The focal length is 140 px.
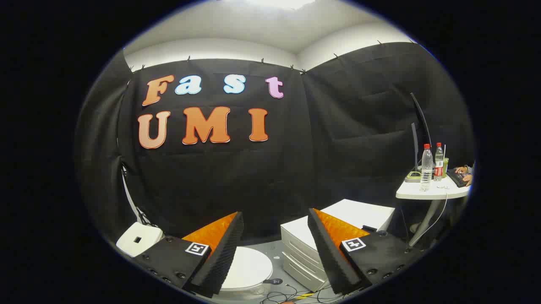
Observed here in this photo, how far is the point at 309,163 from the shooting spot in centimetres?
141.6

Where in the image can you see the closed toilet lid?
(247,268)

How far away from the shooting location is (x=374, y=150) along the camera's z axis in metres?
0.88

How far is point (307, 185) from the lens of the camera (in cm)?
141.2

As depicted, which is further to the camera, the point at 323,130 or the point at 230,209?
the point at 323,130

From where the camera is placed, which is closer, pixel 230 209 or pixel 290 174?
pixel 230 209

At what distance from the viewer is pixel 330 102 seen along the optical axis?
119.2 cm

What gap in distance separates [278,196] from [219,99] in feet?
3.83

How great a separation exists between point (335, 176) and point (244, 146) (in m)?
0.90

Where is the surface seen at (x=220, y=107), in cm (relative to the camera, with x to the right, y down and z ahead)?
(-45.1, -49.0, 103.7)

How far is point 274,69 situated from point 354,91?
3.080 ft

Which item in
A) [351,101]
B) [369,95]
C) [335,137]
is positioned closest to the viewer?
[369,95]

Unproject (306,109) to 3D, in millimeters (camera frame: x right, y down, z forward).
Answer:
(363, -614, 1442)

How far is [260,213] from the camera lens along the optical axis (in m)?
1.22

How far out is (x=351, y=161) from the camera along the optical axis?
1.07m

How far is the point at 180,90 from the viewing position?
2.823 ft

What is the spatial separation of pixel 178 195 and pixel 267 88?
1414 mm

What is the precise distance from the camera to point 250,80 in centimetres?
116.6
